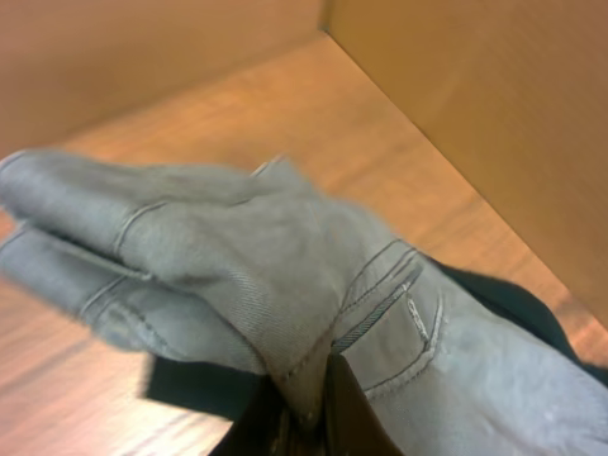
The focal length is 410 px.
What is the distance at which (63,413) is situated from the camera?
0.919 ft

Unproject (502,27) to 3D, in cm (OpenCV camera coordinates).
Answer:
(14.9, -15.1, 30.6)

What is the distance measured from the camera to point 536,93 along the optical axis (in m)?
0.310

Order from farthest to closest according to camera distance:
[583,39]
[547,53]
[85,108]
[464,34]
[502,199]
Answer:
[502,199], [85,108], [464,34], [547,53], [583,39]

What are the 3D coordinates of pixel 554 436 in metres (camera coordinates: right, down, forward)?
(0.169, 0.141, 0.274)

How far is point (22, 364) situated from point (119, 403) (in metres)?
0.075

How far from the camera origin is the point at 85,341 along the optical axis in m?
0.301

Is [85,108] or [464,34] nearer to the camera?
[464,34]

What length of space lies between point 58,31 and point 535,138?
371 mm

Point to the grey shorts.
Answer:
[284, 266]

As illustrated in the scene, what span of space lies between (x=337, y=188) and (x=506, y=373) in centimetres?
20.1

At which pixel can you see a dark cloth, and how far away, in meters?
[195, 386], 0.294 meters

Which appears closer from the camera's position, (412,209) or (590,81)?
(590,81)

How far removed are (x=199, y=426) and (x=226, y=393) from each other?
28mm

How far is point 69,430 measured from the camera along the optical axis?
277 mm

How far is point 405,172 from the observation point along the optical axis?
401 millimetres

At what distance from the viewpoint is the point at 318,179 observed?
0.383 meters

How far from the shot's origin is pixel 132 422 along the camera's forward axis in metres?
0.283

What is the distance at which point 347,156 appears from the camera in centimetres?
39.9
